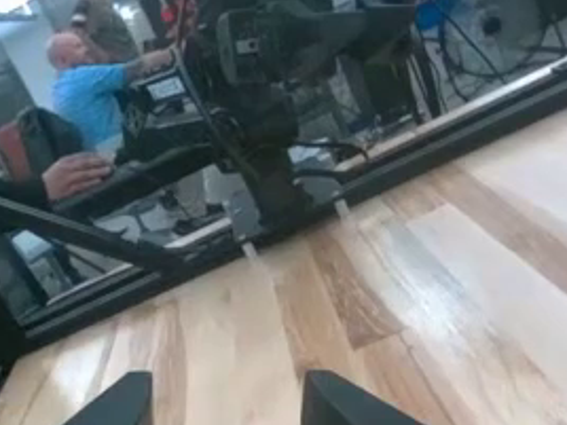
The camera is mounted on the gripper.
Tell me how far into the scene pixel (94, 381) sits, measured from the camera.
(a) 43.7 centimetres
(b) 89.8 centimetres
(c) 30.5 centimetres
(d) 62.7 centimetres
d
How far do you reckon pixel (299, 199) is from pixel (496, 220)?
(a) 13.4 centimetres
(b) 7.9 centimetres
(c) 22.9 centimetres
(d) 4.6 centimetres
c
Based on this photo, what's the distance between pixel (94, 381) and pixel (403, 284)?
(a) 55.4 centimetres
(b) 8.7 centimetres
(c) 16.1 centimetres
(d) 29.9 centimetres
d
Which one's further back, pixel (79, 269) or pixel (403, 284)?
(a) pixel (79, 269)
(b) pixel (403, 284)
a
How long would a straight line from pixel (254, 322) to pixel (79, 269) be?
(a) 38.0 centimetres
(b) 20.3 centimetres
a
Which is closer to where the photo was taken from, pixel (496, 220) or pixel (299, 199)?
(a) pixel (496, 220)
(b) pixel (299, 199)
a
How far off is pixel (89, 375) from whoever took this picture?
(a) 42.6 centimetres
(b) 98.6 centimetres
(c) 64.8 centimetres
c
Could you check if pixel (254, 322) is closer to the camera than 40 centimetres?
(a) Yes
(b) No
b
